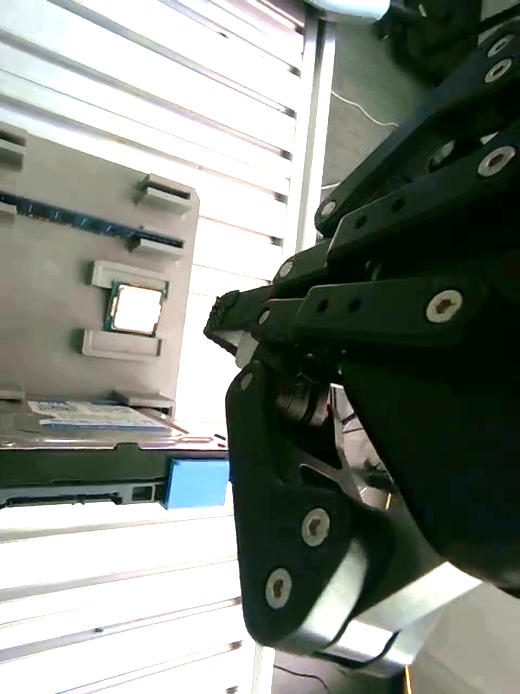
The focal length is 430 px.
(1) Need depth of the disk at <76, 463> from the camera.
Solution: 156 mm
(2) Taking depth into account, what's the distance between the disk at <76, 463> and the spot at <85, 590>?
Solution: 210 mm
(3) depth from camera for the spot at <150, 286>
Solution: 308 mm
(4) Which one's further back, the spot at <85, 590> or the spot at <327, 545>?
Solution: the spot at <85, 590>
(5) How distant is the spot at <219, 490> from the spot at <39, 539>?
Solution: 184 mm
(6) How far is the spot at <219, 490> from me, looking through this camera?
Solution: 182 mm
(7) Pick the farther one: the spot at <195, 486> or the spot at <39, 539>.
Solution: the spot at <39, 539>
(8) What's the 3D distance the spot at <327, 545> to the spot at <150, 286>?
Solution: 266 mm
